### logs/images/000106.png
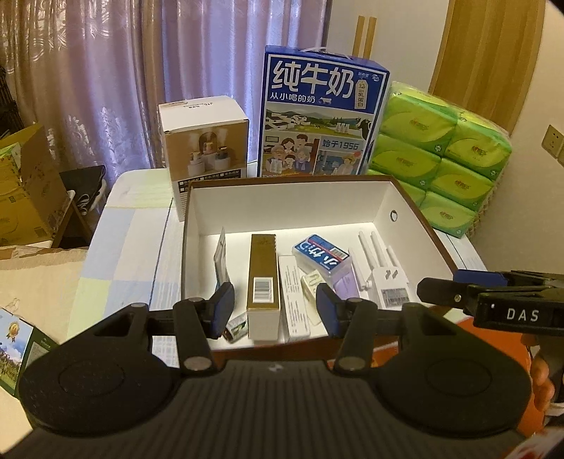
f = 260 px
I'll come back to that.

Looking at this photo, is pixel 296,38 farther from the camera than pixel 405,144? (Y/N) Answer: Y
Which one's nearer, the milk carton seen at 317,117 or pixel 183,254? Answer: It looks like pixel 183,254 is nearer.
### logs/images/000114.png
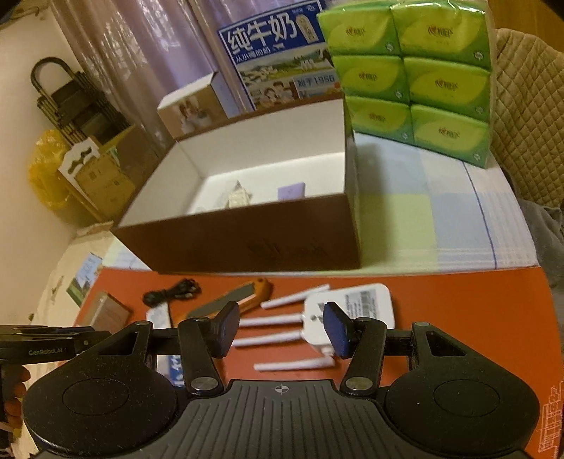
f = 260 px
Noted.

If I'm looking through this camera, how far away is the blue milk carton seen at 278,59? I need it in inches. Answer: The blue milk carton seen at 278,59 sits about 16.7 in away.
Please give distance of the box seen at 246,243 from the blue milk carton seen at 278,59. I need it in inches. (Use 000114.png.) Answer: I'd say 15.1 in.
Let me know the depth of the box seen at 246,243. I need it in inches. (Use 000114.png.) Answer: Close to 11.5 in.
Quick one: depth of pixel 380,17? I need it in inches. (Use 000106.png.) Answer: I'd say 24.2 in.
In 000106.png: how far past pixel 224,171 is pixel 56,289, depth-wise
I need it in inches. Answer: 5.9 in behind.
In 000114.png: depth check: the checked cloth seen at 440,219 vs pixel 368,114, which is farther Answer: The more distant is pixel 368,114.
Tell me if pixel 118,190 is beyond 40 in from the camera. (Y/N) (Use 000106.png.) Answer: N
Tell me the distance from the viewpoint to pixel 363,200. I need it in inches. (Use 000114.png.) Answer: Its depth is about 14.2 in.
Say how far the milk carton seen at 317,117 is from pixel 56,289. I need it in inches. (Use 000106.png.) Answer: Approximately 33.7 in.
